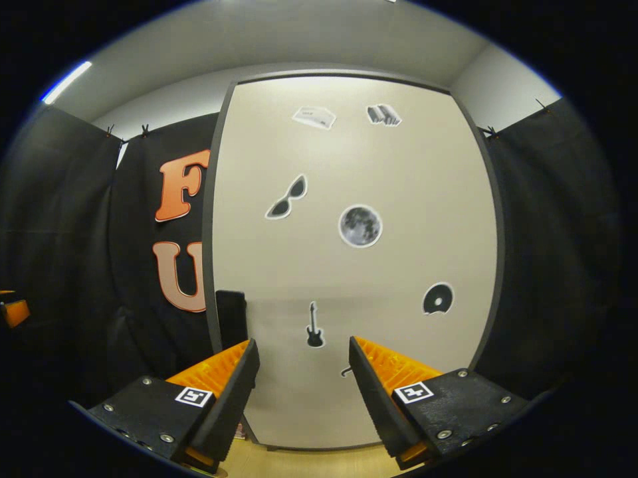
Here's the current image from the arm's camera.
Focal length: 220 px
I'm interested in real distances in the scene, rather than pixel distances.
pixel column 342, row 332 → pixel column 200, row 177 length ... 754 millimeters
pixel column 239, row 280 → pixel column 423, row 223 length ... 200 millimeters
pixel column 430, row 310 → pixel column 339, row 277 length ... 118 millimeters
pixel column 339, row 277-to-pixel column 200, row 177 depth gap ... 470 millimeters
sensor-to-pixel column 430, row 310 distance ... 205 millimeters
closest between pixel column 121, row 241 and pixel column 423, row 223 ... pixel column 423, row 223
